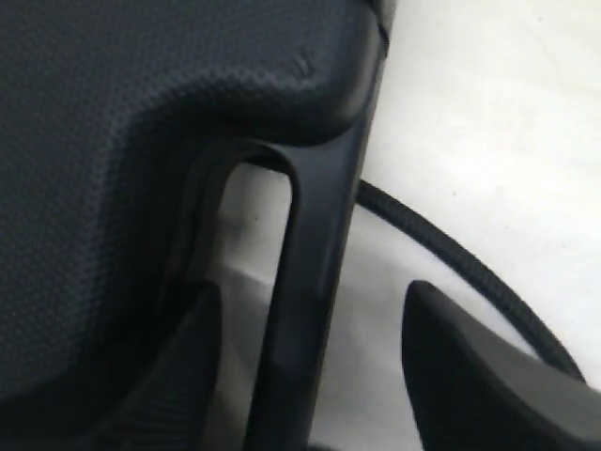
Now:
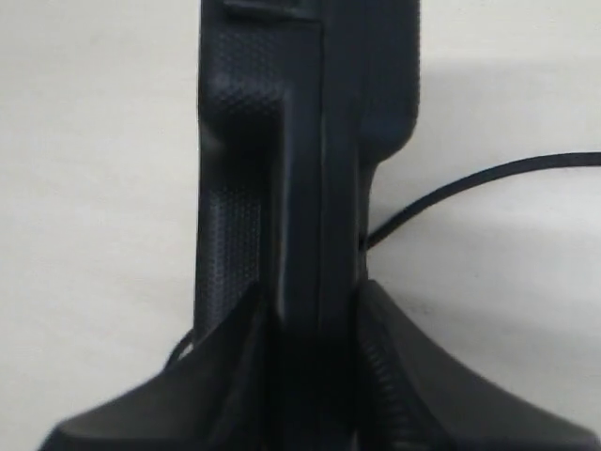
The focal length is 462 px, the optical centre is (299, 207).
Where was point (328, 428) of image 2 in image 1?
moved
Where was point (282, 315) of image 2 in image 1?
moved
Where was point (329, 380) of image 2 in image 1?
moved
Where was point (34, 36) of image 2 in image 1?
out of view
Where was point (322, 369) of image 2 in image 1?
moved
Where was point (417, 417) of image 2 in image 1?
on the gripper
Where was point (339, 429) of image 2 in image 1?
moved
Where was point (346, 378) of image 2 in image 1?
moved
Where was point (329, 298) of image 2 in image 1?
moved
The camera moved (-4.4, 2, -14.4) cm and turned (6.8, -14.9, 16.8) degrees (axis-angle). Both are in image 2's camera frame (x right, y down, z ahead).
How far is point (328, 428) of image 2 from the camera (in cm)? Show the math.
Same point in image 1: it moved, so can't triangulate
Estimated depth: about 10.2 cm
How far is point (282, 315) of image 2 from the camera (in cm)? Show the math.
Same point in image 1: it moved, so can't triangulate
Estimated depth: about 10.2 cm
